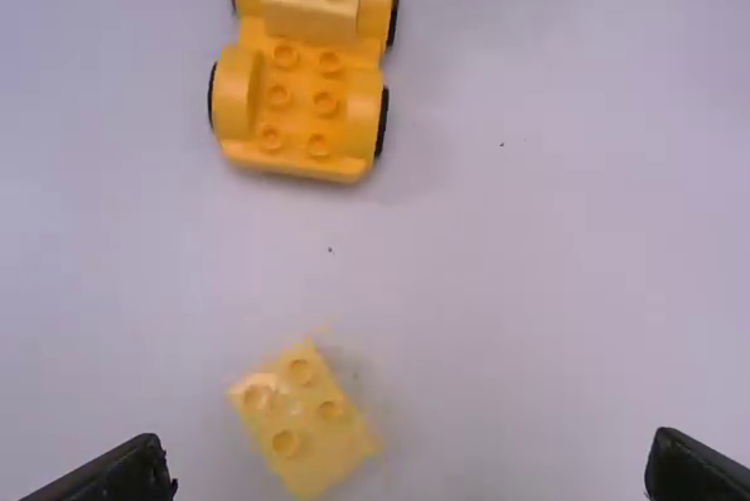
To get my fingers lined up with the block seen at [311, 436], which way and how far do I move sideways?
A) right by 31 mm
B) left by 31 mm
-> B) left by 31 mm
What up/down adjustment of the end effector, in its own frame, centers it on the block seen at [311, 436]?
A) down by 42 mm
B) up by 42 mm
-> A) down by 42 mm
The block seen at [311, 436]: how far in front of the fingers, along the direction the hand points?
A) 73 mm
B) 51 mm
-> B) 51 mm
